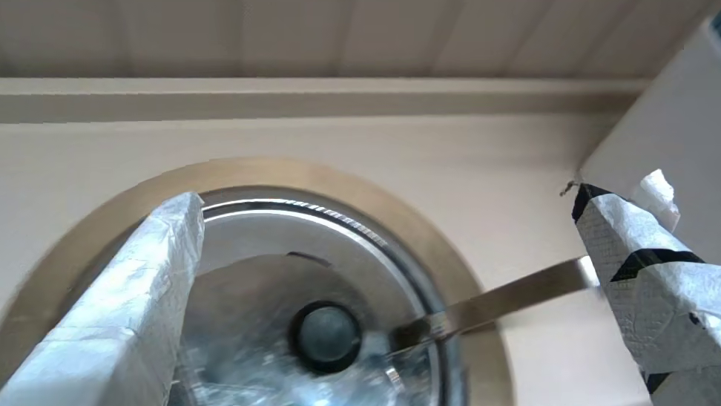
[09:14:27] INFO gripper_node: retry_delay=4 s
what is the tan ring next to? the outer edge of the shiny round cookware
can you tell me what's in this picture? a shiny round lid with a dark knob and a flat metal handle beside it sit on a pale surface, with gripper fingers wrapped in white material at the edges.
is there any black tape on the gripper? yes, on the right finger
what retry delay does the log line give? the retry delay is 4 s.
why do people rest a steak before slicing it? resting helps it hold on to more of its juices when you cut it.
How far into the scene is the point at (677, 170), counting from the camera? 29.4 centimetres
